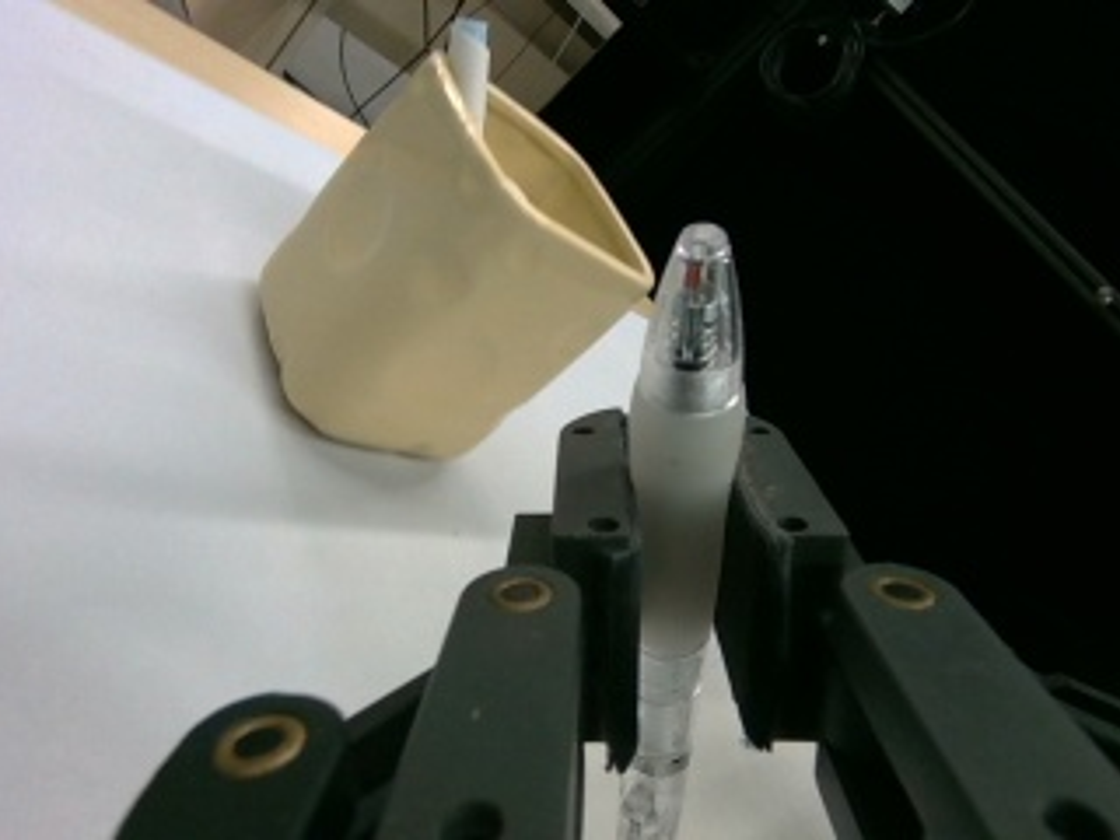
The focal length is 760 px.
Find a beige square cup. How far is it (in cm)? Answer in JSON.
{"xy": [456, 271], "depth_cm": 21.7}
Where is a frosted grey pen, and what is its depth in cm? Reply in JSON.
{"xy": [687, 414], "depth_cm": 8.5}
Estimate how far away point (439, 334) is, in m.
0.230
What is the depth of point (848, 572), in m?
0.079
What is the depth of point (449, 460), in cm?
31.1
